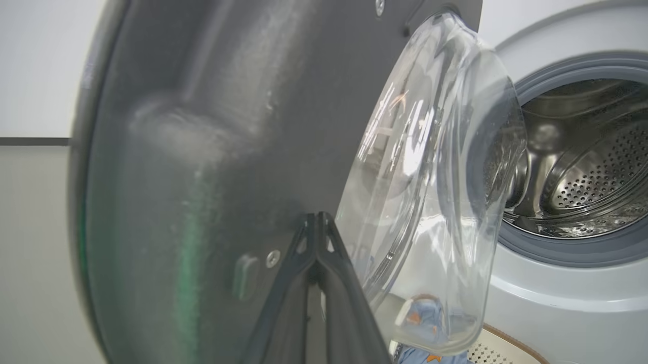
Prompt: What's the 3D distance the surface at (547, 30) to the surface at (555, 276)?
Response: approximately 392 millimeters

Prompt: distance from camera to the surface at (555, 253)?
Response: approximately 396 millimeters

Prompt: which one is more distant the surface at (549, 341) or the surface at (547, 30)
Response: the surface at (549, 341)

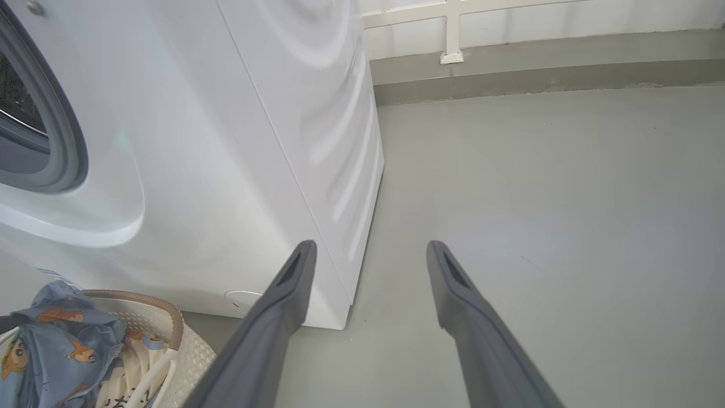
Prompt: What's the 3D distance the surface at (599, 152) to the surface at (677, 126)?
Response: approximately 201 millimeters

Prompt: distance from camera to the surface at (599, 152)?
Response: approximately 575 millimeters

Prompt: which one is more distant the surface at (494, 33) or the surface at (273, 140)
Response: the surface at (494, 33)

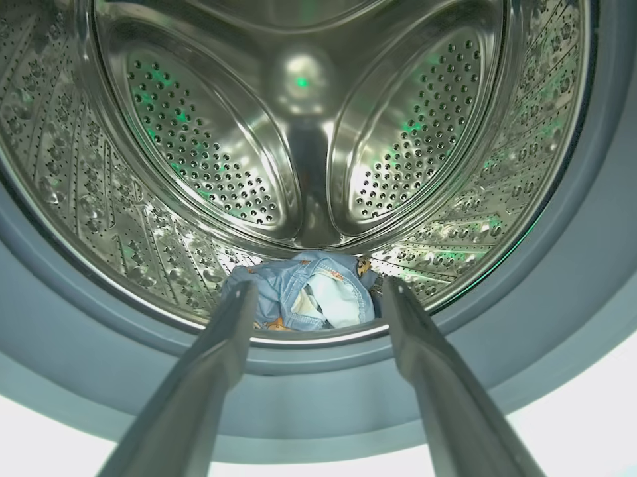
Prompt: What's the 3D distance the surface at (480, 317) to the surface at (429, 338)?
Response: approximately 125 millimeters

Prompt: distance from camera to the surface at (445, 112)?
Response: approximately 380 millimeters

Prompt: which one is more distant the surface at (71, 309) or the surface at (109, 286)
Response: the surface at (109, 286)

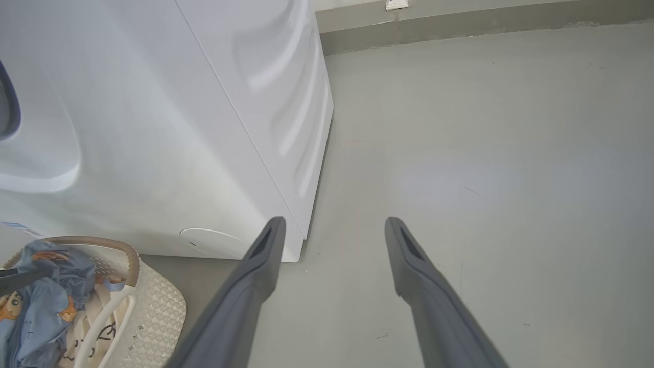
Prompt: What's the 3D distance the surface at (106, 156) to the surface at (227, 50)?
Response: approximately 144 millimeters

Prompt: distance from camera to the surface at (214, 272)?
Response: approximately 420 millimeters

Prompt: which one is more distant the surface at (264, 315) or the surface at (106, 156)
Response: the surface at (264, 315)

